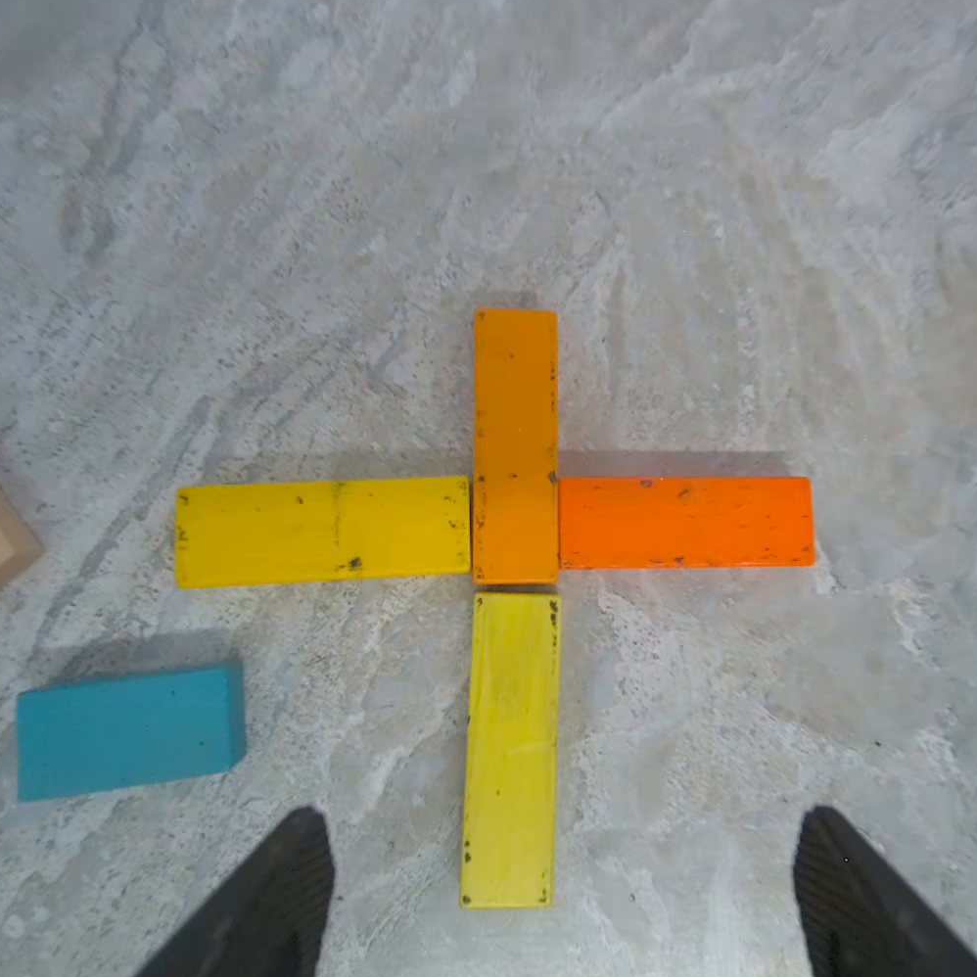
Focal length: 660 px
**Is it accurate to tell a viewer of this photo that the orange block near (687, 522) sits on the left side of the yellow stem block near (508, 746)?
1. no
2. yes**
1. no

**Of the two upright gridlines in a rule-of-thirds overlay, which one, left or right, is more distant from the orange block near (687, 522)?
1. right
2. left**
2. left

